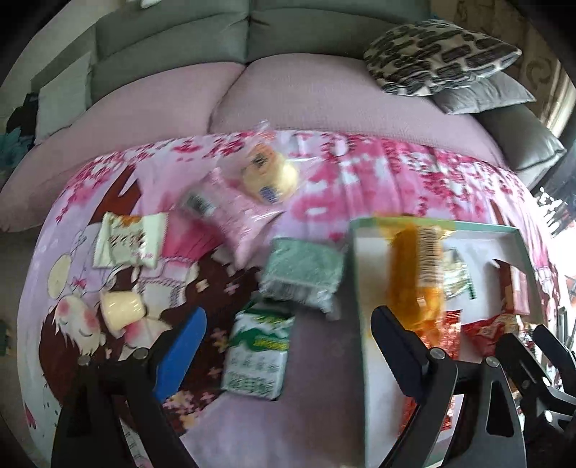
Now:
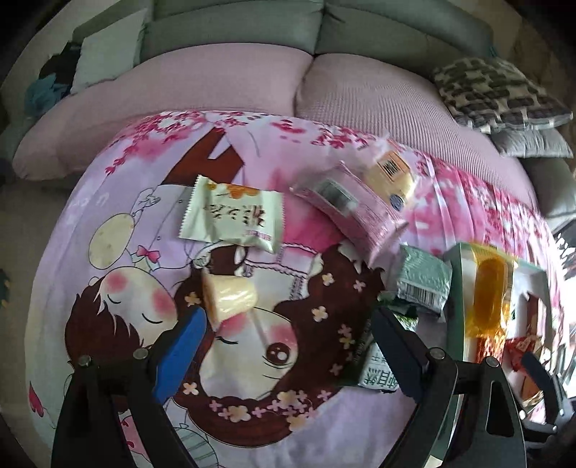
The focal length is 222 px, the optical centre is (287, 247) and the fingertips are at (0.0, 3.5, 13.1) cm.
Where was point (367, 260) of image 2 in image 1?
[236, 262]
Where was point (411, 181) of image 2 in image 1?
[283, 168]
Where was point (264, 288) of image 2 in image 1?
[151, 300]
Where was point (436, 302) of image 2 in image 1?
[312, 297]
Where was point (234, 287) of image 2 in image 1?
[118, 301]
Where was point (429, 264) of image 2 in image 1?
[304, 255]
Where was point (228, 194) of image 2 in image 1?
[121, 224]
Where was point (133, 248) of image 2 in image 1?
[71, 280]
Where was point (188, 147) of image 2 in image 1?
[108, 188]
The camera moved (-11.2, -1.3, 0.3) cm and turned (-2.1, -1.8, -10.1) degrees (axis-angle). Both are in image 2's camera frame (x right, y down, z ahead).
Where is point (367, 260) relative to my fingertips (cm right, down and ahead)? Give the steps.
In image 1: (236, 262)
Lens distortion: small
With the camera's turn undone = (236, 262) rotated by (2.1, 1.8, 10.1) degrees = (242, 245)
Parallax in x = 242 − 367 = -125 px
Pixels from centre = 242 − 287 = -45 px
Depth = (focal length × move right − pixels from centre × move ahead) ÷ parallax = (222 × (-11.2) − (-45) × 0.3) ÷ (-125) = (-2486.4 − (-13.5)) ÷ (-125) = -2472.9 ÷ (-125) = 19.8 cm
Right of the camera ≈ 7.6 cm
Down from the camera ≈ 1.2 cm
From the fingertips = (right, down, depth) − fingertips = (7.6, 1.2, 19.8) − (0.0, 3.5, 13.1) = (7.6, -2.3, 6.7) cm
Between the fingers? no
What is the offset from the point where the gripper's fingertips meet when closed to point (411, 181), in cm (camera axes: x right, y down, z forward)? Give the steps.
In image 1: (283, 168)
Lens distortion: too large to triangulate
Depth ≈ 19.6 cm
Right of the camera ≈ 12.9 cm
Down from the camera ≈ -6.9 cm
From the fingertips = (right, down, depth) − fingertips = (12.9, -6.9, 19.6) − (0.0, 3.5, 13.1) = (12.9, -10.4, 6.5) cm
Between the fingers? no
